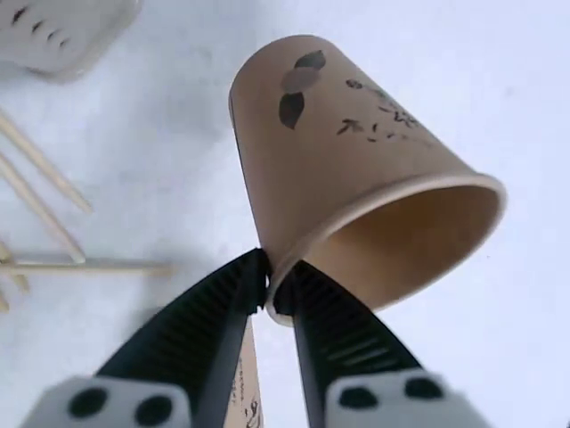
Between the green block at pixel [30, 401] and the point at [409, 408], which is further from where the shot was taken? Not found.
Estimate how far from the lens the point at [385, 166] is. 111 mm.
Tell me how far into the scene the point at [344, 352] sits, measured from the camera. 92 mm.
Where in the image can you see a paper cup? [347, 170]
